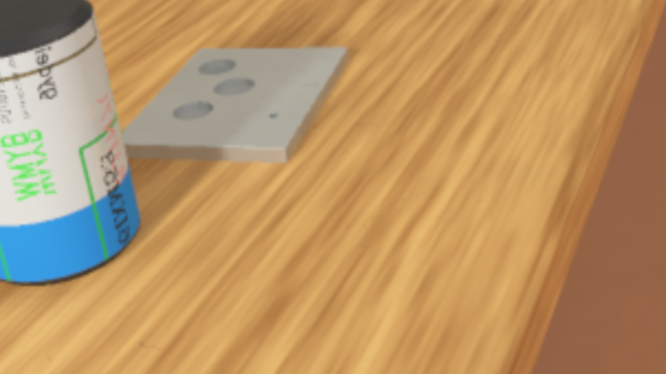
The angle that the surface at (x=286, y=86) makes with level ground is 0°.
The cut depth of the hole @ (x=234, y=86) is 4 mm.
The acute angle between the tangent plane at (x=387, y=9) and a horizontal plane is 0°.
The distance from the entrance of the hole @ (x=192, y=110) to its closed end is 4 mm.
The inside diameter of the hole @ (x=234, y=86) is 24 mm.
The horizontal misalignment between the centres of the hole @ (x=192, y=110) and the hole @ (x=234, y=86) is 33 mm.
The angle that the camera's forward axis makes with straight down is 60°.
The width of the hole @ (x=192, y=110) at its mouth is 22 mm.
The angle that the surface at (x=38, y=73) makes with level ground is 90°.
